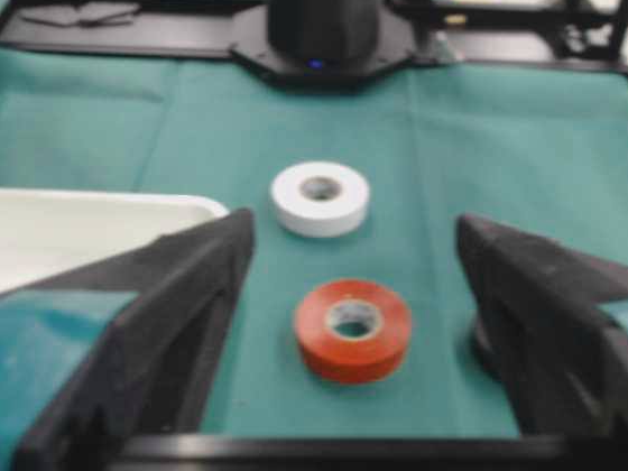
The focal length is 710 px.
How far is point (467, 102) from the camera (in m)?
0.755
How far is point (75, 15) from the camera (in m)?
0.882
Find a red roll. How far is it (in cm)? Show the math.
Position in the image: (353, 324)
Endpoints: (296, 331), (409, 331)
Size in the image = 409 - 296 = 113 px
True size: about 7.2 cm
Distance = focal length * true size / size in the image = 710 * 7.2 / 113 = 45.2 cm
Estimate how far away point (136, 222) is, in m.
0.527
